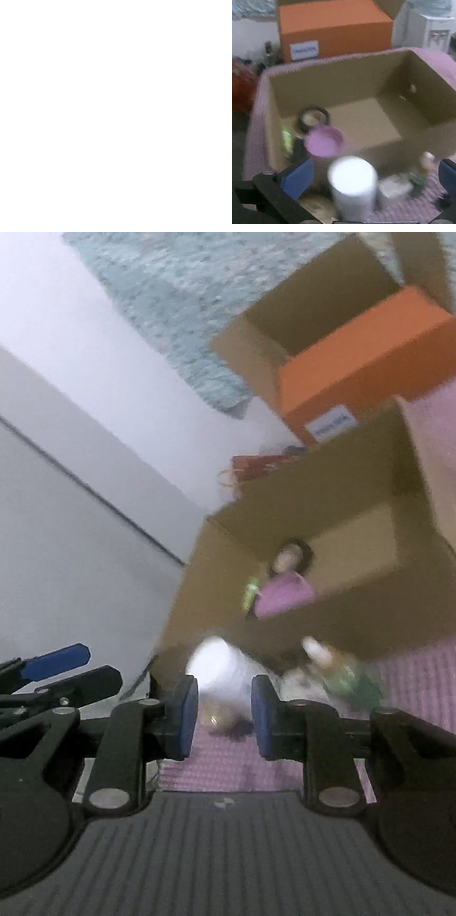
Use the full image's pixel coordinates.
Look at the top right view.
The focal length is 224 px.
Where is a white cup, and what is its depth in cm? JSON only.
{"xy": [353, 188], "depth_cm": 23.0}
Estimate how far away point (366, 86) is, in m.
0.476
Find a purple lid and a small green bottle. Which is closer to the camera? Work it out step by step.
Purple lid: at (324, 142), depth ≈ 39.0 cm
Small green bottle: at (420, 176), depth ≈ 29.8 cm
Depths: 29.8 < 39.0
Closer: small green bottle
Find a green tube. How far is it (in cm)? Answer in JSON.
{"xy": [287, 140], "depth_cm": 38.0}
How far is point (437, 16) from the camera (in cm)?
143.4
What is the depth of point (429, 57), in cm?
67.5
